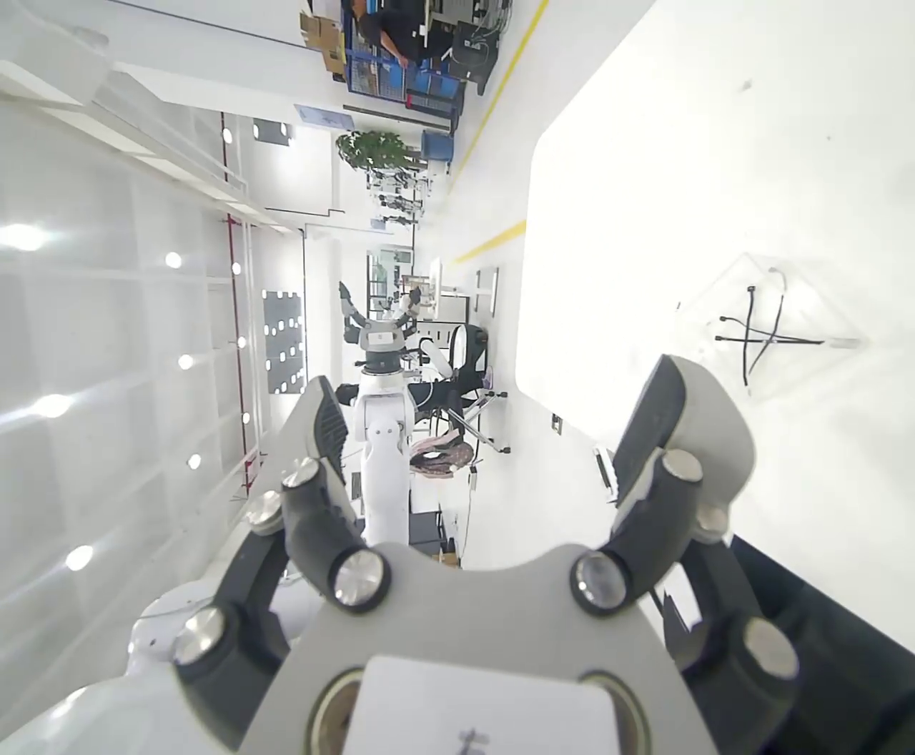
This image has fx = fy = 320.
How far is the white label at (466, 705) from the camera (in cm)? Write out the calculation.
Real span: about 3.4 cm
Edge pixels: (356, 705), (611, 705)
Apparent span = 611 - 356 = 255 px
Distance from the camera = focal length * real span / apparent span = 320 * 3.4 / 255 = 4.3 cm
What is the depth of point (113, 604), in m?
3.590
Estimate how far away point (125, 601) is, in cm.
371.5
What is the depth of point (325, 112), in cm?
429.6
